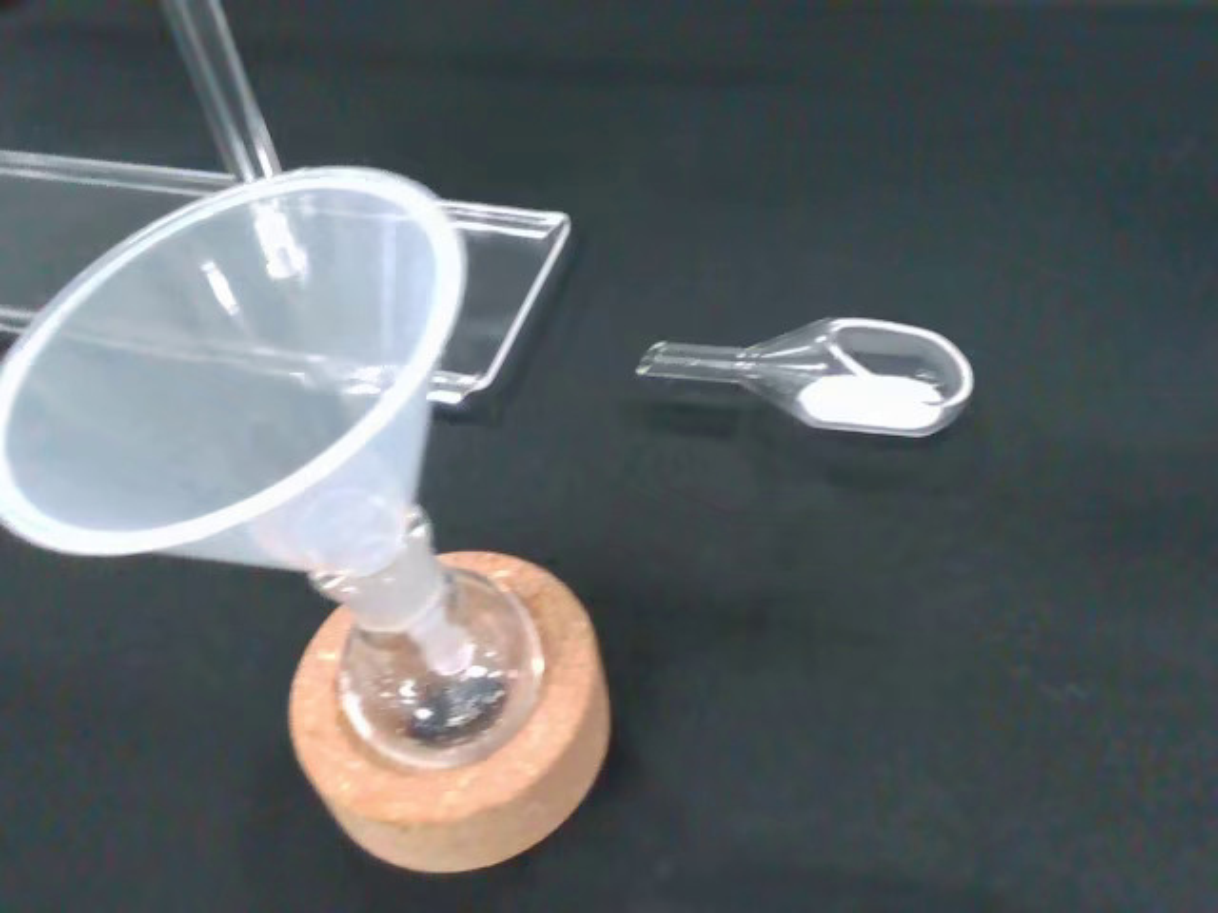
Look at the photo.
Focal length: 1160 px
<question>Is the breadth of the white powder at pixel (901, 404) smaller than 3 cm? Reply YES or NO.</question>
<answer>YES.</answer>
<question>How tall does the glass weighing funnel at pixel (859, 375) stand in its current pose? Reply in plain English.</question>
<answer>The glass weighing funnel at pixel (859, 375) rises 2.1 cm from the table.</answer>
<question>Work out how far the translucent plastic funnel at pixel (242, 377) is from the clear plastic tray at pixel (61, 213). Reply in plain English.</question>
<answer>distance from the translucent plastic funnel at pixel (242, 377) to the clear plastic tray at pixel (61, 213) is roughly 30.4 cm</answer>
